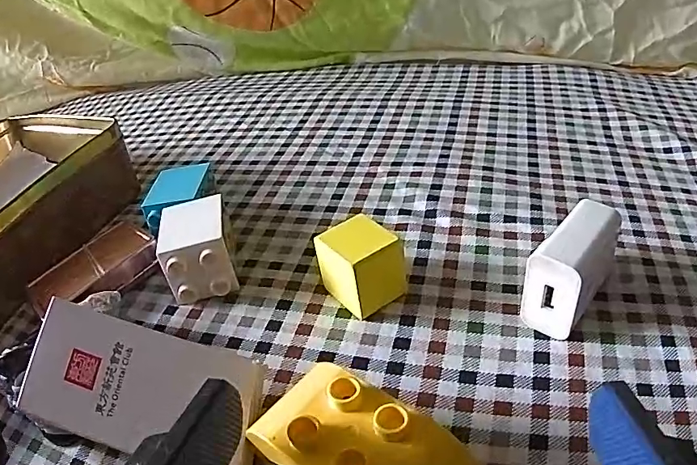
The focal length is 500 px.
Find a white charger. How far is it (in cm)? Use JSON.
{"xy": [571, 264], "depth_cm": 17.0}
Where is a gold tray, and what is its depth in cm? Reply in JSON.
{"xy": [86, 158], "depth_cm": 24.7}
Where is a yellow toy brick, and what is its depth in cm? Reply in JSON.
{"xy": [373, 464], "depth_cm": 11.4}
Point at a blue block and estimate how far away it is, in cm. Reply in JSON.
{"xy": [175, 183], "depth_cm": 24.1}
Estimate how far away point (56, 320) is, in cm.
12.9
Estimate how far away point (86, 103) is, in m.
0.464
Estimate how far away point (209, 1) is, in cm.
38.4
